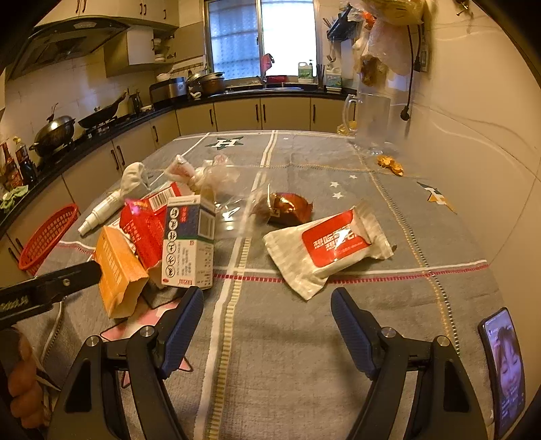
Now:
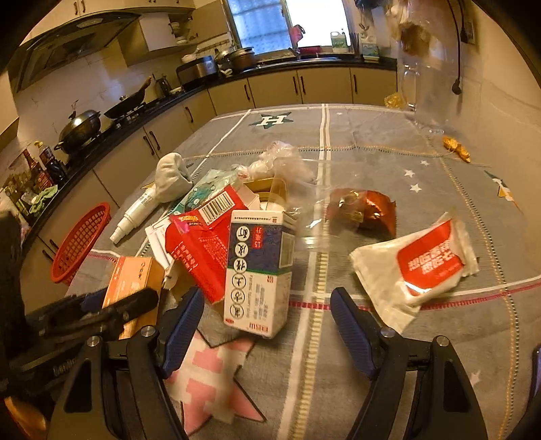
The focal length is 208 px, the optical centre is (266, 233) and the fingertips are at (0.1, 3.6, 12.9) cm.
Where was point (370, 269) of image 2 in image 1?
[281, 248]
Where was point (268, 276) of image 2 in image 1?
[190, 240]
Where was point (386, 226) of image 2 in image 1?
[299, 219]
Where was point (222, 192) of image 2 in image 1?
[168, 187]
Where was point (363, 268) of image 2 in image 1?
[274, 246]
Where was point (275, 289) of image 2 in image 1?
[196, 250]
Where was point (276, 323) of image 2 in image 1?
[199, 280]
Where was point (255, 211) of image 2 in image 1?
[184, 197]
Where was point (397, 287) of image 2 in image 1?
[305, 262]
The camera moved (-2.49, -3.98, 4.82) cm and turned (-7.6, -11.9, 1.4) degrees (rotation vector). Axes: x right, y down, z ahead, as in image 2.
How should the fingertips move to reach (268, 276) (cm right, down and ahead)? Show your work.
In image 1: (190, 240)
Lens distortion: small
With the camera's turn undone = (190, 240) rotated by (7.6, 11.9, -1.4) degrees = (236, 214)
Parallax in y = 214 - 276 = -62 px
Pixels from centre = 214 - 233 = -19 px
Depth = (focal length × move down - pixels from centre × move ahead) / parallax = (208 × (-3.98) - (-19) × 4.82) / (-62) = (-827.84 - (-91.58)) / (-62) = -736.26 / (-62) = 11.9 cm
Right of the camera = (x - centre x) × depth / focal length = (268 - 266) × 11.9 / 208 = 0.1 cm
Down from the camera = (y - centre y) × depth / focal length = (276 - 233) × 11.9 / 208 = 2.5 cm
Offset = (right, down, depth) - fingertips = (0.1, 2.5, 11.9) - (0.1, 3.6, 12.9) = (0.0, -1.1, -1.0) cm
Between the fingers? maybe
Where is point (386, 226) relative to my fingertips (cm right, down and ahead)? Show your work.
In image 1: (299, 219)
Lens distortion: too large to triangulate
Depth ≈ 15.6 cm
Right of the camera ≈ 10.2 cm
Down from the camera ≈ -0.6 cm
Offset = (right, down, depth) - fingertips = (10.2, -0.6, 15.6) - (0.1, 3.6, 12.9) = (10.1, -4.2, 2.7) cm
Between the fingers? no
